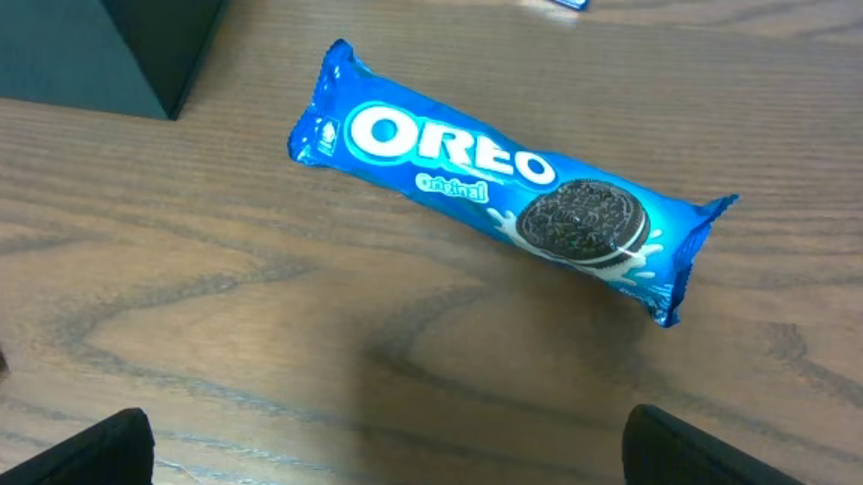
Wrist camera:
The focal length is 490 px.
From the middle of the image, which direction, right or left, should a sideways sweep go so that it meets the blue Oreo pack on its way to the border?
Right.
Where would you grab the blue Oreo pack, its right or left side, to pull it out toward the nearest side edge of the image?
Right.
